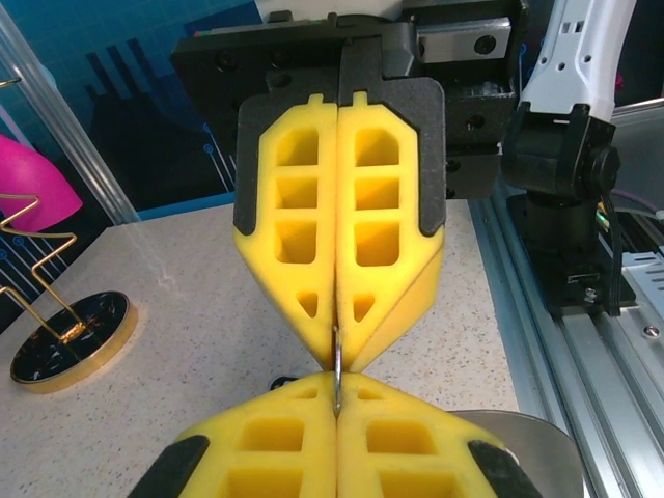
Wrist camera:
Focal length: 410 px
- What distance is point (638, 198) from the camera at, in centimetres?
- 43.1 centimetres
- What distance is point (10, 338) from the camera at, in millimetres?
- 591 millimetres
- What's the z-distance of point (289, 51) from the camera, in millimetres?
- 110 millimetres
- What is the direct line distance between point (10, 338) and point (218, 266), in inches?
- 12.9 inches
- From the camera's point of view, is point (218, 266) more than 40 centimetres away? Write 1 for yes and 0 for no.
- 1
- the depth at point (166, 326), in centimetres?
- 51.0 centimetres
